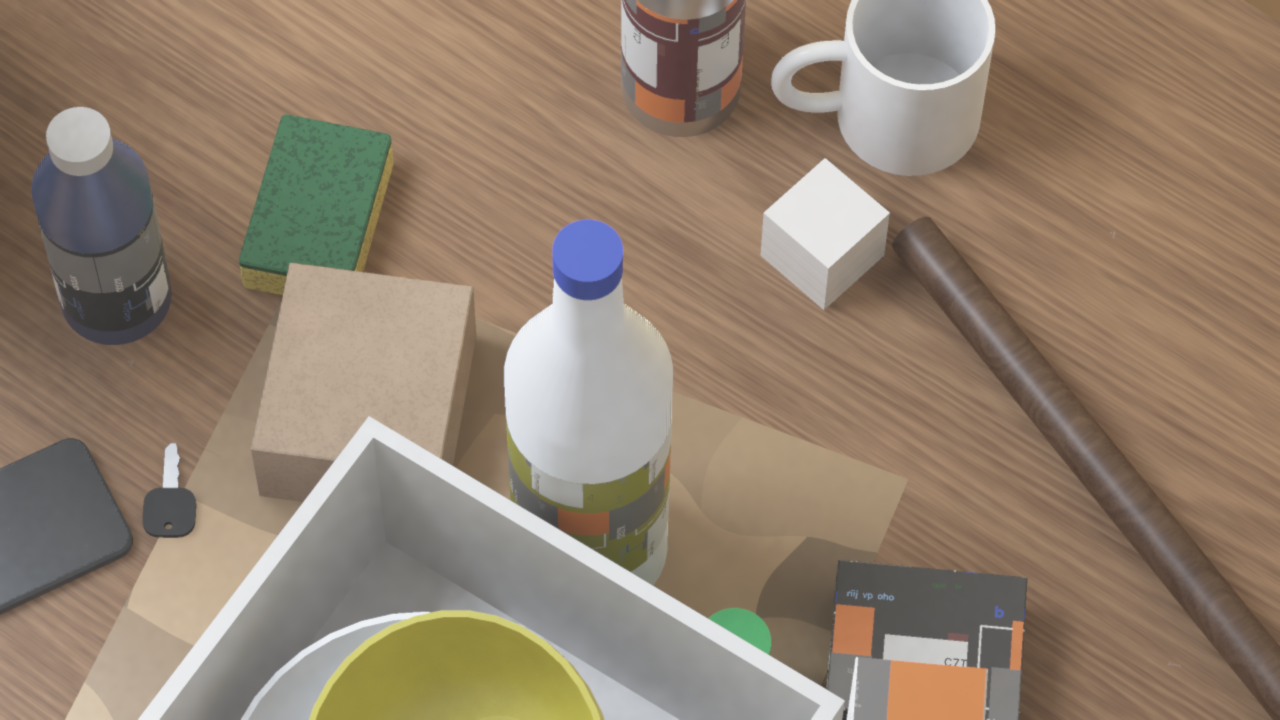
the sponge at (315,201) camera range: 200 cm
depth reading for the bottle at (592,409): 174 cm
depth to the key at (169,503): 195 cm
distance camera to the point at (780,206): 198 cm
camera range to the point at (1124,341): 200 cm
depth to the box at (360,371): 192 cm
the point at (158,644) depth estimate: 192 cm
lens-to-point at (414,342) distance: 193 cm
